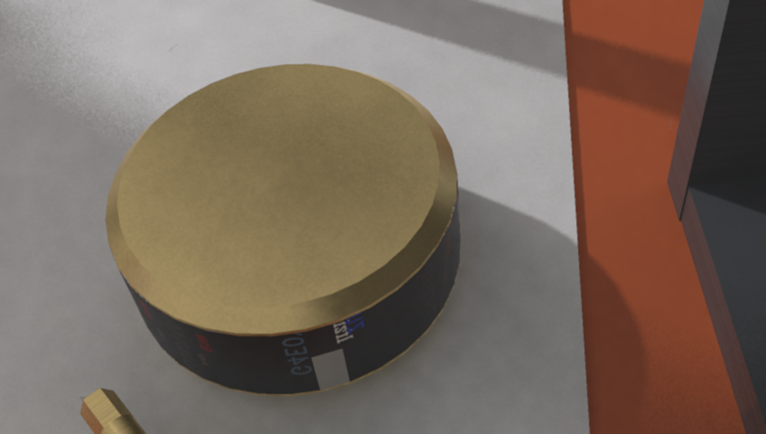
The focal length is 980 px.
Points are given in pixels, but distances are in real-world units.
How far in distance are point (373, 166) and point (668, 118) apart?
101 millimetres

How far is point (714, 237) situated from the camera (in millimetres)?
240

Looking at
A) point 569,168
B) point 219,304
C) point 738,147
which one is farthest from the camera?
point 569,168

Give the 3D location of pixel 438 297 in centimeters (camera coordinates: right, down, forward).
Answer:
(1.3, 1.9, 23.6)

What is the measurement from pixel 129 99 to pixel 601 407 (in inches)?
6.78

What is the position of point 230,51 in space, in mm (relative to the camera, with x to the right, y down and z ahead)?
(-49, -53, 318)

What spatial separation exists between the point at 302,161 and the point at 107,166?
8.2 cm

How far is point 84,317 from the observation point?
0.256m

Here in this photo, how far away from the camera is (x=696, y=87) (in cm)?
23.4

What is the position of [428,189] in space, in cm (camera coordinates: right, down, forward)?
(1.1, -0.6, 22.7)

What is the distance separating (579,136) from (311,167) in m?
0.090

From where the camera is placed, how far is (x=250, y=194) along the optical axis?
0.231 meters

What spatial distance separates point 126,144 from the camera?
11.61 inches

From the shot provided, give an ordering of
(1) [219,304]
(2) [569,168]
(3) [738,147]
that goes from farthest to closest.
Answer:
(2) [569,168], (3) [738,147], (1) [219,304]

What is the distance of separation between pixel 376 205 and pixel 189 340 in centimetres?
5.2

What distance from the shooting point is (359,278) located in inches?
8.36

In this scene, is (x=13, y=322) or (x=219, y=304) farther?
(x=13, y=322)

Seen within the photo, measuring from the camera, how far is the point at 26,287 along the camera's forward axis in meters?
0.264

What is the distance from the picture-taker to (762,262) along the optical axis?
234 mm

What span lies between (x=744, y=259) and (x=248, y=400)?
123 millimetres

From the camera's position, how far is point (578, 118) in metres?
0.288

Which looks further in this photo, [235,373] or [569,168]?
[569,168]

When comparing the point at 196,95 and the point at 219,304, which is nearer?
the point at 219,304
